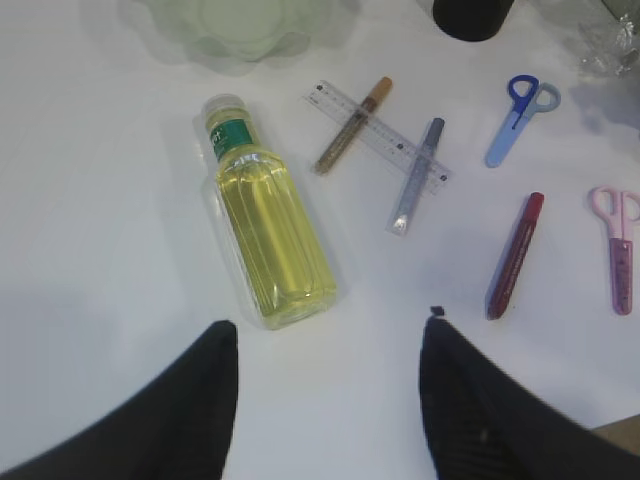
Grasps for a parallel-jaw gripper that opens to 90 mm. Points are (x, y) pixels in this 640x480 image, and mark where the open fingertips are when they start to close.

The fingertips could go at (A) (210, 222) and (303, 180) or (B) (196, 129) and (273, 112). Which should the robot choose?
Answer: A

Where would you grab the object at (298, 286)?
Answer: [[212, 216], [303, 188]]

